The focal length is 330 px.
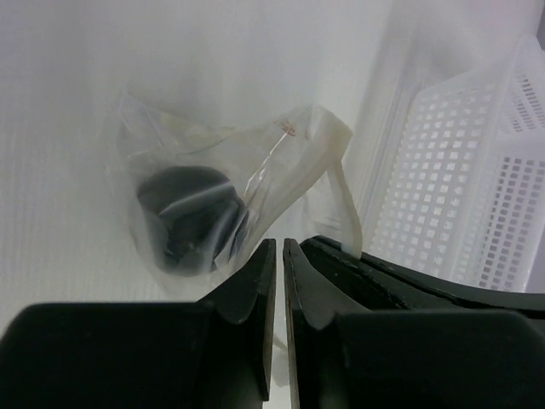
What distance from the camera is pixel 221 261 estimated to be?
23.5cm

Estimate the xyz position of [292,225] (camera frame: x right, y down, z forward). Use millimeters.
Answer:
(14, 18, 289)

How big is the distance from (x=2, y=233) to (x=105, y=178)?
2.15 inches

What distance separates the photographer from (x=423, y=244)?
0.981 feet

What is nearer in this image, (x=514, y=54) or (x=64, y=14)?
(x=64, y=14)

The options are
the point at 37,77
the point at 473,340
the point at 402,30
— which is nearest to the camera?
the point at 473,340

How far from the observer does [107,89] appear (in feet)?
0.593

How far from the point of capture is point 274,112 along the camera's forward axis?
0.835 ft

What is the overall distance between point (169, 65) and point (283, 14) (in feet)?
0.326

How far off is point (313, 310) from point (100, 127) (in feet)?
0.542

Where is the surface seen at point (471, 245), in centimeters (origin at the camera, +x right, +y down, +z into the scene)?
(28.1, 5.9, 47.6)

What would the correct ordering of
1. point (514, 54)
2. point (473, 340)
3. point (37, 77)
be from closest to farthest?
1. point (473, 340)
2. point (37, 77)
3. point (514, 54)

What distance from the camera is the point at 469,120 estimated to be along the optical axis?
0.942 ft

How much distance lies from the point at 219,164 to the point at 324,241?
0.101m

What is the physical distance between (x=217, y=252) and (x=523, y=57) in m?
0.316

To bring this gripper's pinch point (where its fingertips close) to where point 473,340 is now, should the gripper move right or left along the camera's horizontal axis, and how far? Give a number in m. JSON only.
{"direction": "right", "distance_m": 0.018}

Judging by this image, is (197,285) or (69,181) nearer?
(69,181)

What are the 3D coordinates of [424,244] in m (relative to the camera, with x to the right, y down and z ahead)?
(0.133, 0.036, 0.298)

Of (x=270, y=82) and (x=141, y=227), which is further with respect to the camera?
(x=270, y=82)

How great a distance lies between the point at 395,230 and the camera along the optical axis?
33.7cm

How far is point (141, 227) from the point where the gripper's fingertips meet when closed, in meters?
0.101

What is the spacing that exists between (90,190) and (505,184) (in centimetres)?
50.9

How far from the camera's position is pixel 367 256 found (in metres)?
0.155

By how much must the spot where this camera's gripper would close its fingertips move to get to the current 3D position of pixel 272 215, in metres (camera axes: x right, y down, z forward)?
(-0.005, -0.011, 0.104)

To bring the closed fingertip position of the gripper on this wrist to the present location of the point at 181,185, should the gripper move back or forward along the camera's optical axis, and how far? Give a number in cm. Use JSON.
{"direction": "forward", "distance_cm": 6.5}

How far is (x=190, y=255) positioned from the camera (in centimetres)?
22.1

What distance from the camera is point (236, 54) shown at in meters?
0.226
